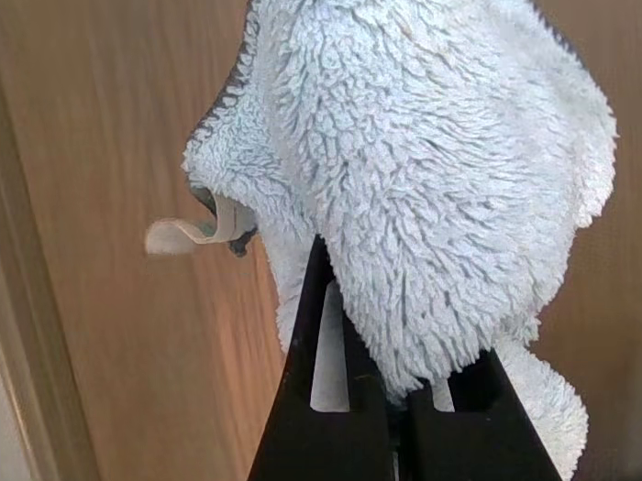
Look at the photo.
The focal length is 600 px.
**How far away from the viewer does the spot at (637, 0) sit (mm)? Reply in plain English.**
426 millimeters or so.

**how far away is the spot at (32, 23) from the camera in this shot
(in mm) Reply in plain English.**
Depth: 439 millimeters.

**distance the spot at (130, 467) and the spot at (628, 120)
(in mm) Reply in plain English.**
Looks like 527 millimeters.

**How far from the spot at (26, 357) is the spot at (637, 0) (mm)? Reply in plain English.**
Around 525 millimeters, point to point.

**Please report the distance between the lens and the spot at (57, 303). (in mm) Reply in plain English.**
Close to 509 millimeters.

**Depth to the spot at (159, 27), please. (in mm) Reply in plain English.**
I'd estimate 440 millimeters.

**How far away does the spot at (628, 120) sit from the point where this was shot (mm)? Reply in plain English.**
Approximately 453 millimeters.

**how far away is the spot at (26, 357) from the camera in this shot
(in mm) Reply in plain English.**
Estimated at 462 millimeters.

